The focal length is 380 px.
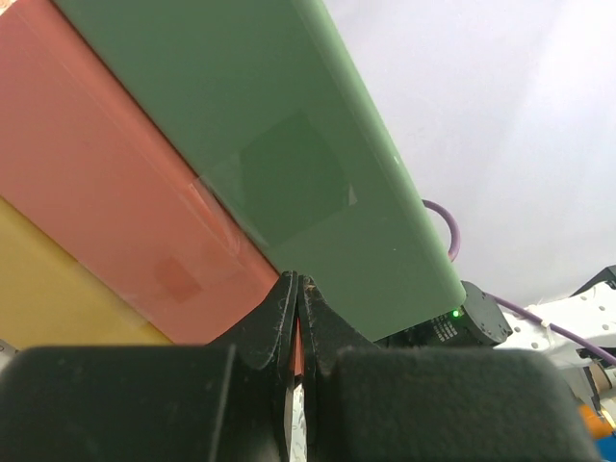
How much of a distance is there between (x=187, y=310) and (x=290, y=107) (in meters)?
0.11

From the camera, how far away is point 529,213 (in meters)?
0.73

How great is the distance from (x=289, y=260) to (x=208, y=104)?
7.7 centimetres

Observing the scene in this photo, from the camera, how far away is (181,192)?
14.8 centimetres

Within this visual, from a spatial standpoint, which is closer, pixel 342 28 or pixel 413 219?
pixel 413 219

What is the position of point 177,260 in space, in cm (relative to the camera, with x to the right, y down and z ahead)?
(-5.4, 1.1, 16.7)

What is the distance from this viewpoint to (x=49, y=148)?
0.14 metres

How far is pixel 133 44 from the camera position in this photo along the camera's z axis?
123mm

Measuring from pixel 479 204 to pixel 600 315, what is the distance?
35.9 centimetres

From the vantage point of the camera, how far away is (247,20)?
0.12 m

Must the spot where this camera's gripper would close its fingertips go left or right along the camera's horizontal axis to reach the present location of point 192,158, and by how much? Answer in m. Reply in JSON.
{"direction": "left", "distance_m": 0.040}

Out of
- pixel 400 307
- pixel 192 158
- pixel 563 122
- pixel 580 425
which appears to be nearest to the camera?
pixel 580 425

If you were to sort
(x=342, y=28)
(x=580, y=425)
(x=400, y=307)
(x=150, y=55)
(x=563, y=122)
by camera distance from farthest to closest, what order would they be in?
(x=563, y=122) → (x=342, y=28) → (x=400, y=307) → (x=150, y=55) → (x=580, y=425)

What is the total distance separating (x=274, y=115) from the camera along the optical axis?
0.13 meters

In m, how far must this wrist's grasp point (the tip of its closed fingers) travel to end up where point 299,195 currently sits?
0.03

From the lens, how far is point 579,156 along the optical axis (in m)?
0.67

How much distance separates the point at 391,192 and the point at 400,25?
54.7cm

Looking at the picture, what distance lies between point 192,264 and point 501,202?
70.5 cm

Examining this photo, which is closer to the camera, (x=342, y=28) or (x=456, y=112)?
(x=342, y=28)

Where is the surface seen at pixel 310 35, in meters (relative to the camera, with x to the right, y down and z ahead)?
(0.003, -0.063, 0.118)

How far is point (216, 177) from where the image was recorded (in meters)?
0.15

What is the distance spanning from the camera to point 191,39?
12.1 cm

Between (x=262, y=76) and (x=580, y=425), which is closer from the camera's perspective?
(x=580, y=425)

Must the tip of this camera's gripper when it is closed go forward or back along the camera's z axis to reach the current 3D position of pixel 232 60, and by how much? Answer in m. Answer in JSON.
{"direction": "back", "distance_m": 0.025}

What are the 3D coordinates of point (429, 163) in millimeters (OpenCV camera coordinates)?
(237, -131, 689)

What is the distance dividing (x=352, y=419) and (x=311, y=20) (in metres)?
0.12

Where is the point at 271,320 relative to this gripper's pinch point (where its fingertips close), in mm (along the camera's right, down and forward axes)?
(-6, 3, -55)
